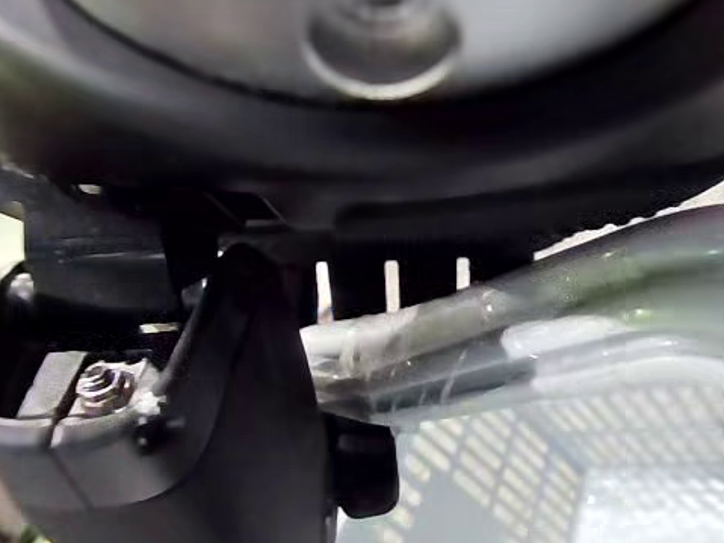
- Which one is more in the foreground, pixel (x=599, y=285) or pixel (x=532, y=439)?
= pixel (x=599, y=285)
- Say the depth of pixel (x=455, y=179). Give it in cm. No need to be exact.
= 5
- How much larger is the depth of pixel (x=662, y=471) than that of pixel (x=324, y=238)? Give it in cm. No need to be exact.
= 21
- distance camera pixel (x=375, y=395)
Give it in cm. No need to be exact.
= 8
